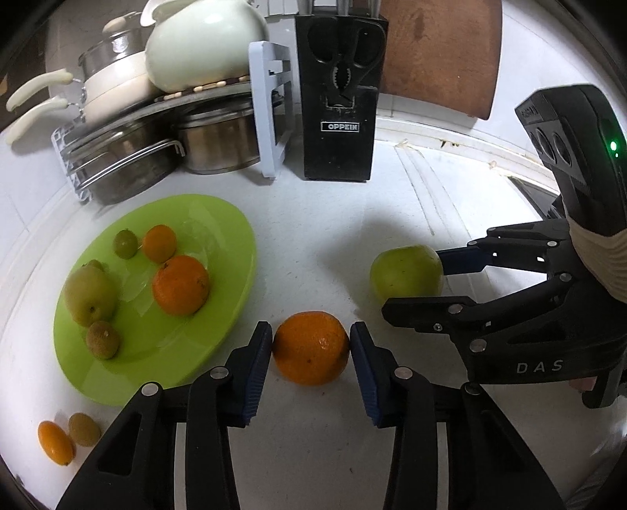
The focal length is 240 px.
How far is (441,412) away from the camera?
6.1 cm

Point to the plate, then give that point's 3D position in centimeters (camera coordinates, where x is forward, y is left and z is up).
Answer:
(219,314), at (14.3, 5.8, -3.0)

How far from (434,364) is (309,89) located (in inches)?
10.75

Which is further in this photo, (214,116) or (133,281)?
(214,116)

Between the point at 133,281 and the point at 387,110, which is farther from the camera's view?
the point at 387,110

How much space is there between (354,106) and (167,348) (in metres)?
0.28

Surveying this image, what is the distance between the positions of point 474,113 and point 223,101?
41.7 cm

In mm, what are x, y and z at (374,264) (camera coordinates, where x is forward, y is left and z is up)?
(150, -40, 1)

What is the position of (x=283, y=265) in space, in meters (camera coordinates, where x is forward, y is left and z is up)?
(0.191, 0.022, 0.001)

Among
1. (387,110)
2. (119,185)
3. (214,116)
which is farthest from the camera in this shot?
(387,110)

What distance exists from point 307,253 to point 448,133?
39.0 centimetres

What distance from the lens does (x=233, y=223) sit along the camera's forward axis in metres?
0.20

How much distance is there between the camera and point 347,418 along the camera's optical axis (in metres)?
0.12

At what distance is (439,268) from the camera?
5.32 inches

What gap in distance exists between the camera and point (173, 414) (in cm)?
6.1

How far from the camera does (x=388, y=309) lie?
13.0cm

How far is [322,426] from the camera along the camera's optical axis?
0.11 metres

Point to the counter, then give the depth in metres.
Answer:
[313, 235], 0.214 metres

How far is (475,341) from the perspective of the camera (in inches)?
2.86
